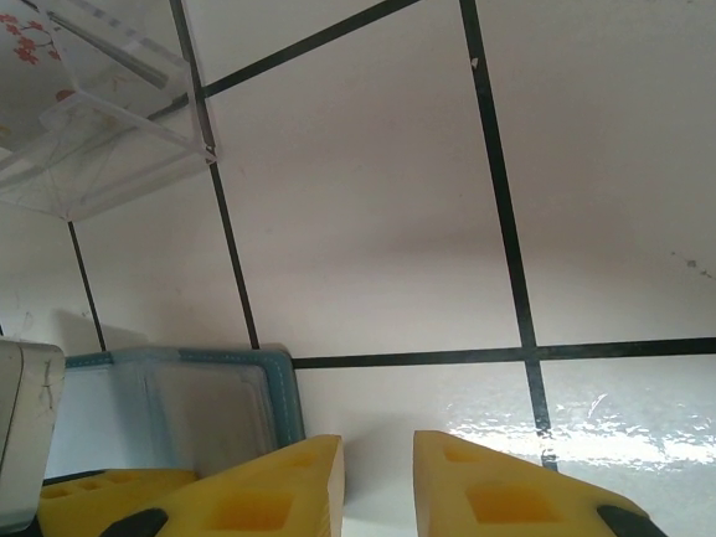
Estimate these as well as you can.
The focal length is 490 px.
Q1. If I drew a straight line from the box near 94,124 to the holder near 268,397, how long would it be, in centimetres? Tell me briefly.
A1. It comes to 12.2 cm.

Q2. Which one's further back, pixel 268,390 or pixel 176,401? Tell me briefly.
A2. Pixel 176,401 is farther.

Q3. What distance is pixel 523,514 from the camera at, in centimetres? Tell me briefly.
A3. Depth: 6.9 cm.

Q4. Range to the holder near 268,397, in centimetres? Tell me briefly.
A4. 18.1 cm, roughly.

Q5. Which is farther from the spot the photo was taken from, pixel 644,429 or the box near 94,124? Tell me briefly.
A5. That would be the box near 94,124.

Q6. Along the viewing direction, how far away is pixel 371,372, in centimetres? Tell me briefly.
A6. Roughly 15.8 cm.

